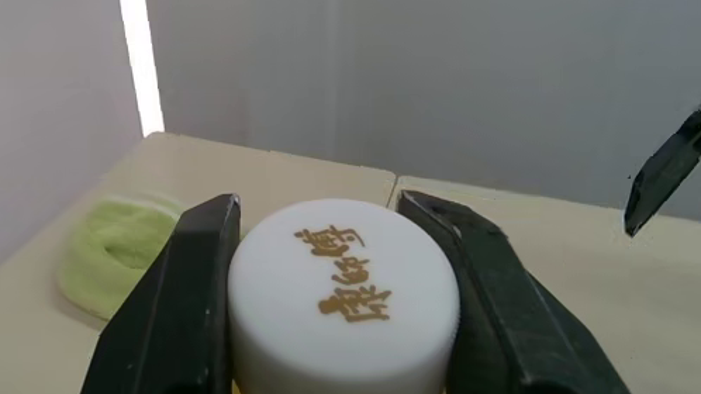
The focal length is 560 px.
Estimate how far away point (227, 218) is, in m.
0.08
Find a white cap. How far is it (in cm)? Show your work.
Position in the image: (344, 290)
Opposite edges: (231, 326), (456, 326)
Apparent size = 456 - 231 = 225 px
Real size ≈ 2.7 cm
Depth = focal length · real size / apparent size = 560 · 2.7 / 225 = 6.7 cm
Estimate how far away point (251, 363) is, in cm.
6.8
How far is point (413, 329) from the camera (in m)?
0.07
